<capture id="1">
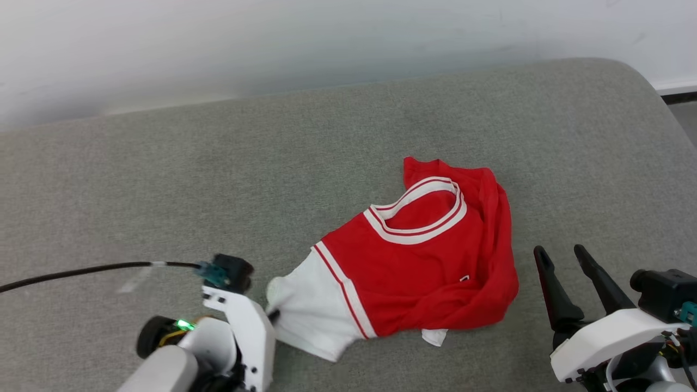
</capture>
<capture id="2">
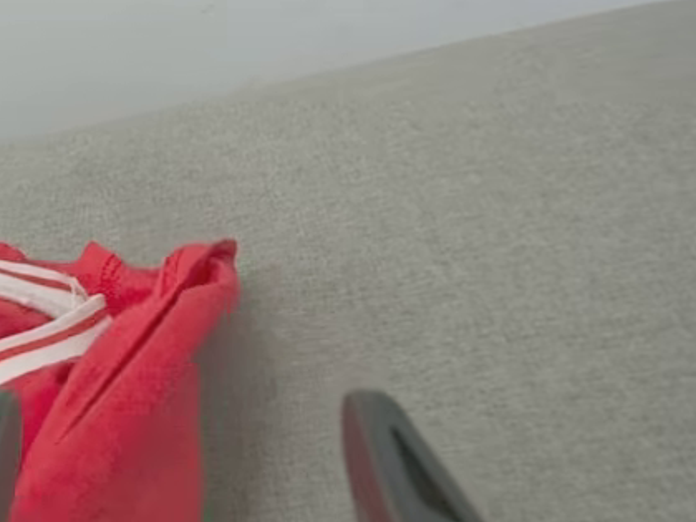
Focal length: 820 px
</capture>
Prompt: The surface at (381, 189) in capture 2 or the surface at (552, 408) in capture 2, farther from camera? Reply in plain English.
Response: The surface at (381, 189) in capture 2.

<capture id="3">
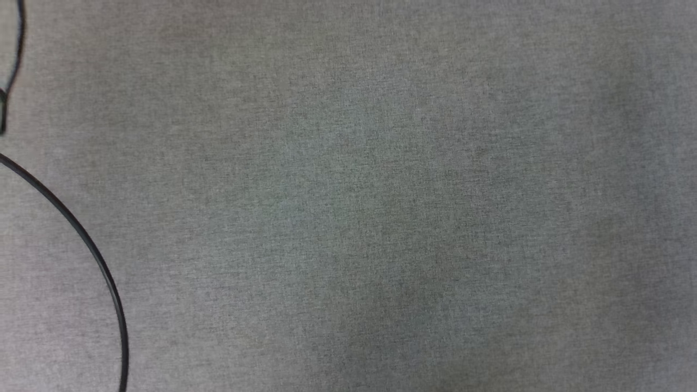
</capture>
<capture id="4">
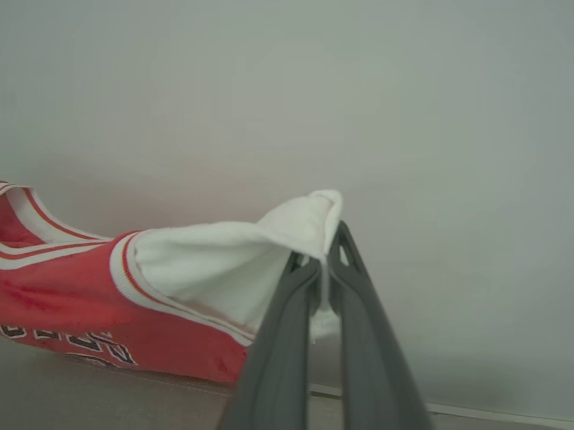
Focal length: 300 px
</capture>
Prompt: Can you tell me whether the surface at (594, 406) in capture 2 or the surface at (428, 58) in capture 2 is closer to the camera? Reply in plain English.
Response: The surface at (594, 406) in capture 2 is closer to the camera.

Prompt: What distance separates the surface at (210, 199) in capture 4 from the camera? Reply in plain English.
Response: The surface at (210, 199) in capture 4 sits about 34.3 centimeters away.

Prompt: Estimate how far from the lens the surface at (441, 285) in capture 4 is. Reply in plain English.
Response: Estimated at 35.0 centimeters.

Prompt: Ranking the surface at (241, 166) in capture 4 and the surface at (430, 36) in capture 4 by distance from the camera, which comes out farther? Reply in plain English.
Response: the surface at (241, 166) in capture 4

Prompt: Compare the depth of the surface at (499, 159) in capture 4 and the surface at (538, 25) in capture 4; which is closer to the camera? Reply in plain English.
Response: Closer: the surface at (538, 25) in capture 4

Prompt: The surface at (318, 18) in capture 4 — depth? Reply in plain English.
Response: Looks like 22.3 centimeters.

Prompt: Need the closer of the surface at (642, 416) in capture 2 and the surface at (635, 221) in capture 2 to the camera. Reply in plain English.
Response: The surface at (642, 416) in capture 2 is in front.

